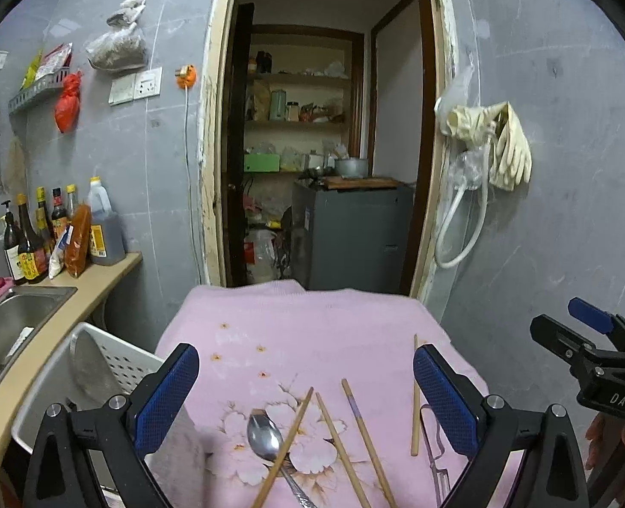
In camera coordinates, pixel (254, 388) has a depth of 11.7 inches.
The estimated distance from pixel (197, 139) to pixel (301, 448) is 28.0 inches.
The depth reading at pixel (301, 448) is 8.9 inches.
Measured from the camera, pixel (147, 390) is 2.5 inches away.
